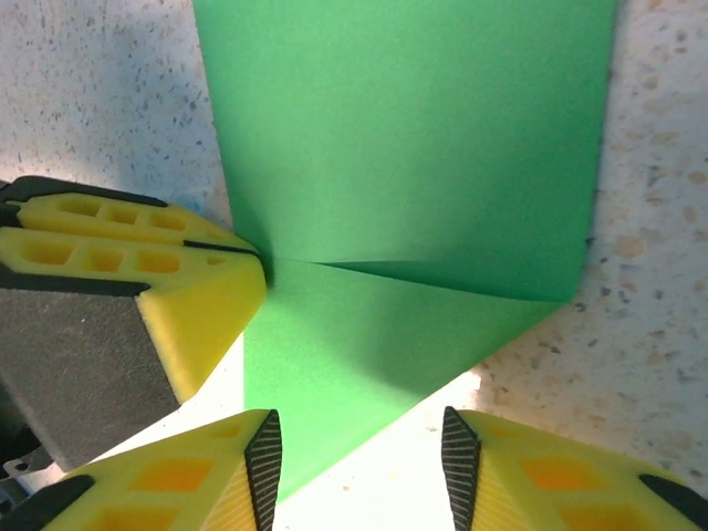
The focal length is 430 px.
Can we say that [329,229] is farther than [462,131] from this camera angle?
Yes

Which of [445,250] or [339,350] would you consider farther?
[339,350]

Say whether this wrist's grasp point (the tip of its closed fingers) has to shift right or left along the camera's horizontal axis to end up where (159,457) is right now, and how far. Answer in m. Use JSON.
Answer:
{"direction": "left", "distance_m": 0.033}

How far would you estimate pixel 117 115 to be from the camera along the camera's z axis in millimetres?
167

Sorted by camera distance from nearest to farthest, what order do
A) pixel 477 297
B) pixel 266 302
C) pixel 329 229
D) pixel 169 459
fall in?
1. pixel 169 459
2. pixel 477 297
3. pixel 329 229
4. pixel 266 302

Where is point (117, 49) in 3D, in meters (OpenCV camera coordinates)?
(-0.087, -0.081, 0.157)

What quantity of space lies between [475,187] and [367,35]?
1.65 inches

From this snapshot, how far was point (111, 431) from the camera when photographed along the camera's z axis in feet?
0.35

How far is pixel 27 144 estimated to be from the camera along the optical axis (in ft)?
0.75

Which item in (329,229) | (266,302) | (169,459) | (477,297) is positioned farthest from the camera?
(266,302)

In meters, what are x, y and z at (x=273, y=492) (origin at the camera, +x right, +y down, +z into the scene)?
(-0.017, 0.047, 0.092)

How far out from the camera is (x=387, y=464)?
4.71 inches

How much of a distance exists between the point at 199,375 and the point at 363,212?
5.8cm

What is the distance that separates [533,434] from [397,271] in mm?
46

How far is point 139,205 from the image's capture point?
0.421 ft

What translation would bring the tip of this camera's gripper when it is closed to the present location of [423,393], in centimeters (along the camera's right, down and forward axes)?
(1.5, -0.4, 1.4)

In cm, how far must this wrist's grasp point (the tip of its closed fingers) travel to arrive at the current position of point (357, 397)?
2.7

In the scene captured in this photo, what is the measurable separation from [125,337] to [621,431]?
104 millimetres

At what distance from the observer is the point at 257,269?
0.400 ft

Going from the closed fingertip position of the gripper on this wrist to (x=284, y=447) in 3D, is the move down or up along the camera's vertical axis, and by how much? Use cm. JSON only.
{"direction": "down", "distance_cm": 2.5}

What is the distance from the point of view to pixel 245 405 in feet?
0.51

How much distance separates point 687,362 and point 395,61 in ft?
0.26

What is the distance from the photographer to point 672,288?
0.236 ft

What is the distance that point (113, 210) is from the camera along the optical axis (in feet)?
0.40

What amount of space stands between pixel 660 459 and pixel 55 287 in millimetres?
121

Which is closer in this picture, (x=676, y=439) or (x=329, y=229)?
(x=676, y=439)

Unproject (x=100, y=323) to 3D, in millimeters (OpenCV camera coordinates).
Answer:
(-55, 11, 92)
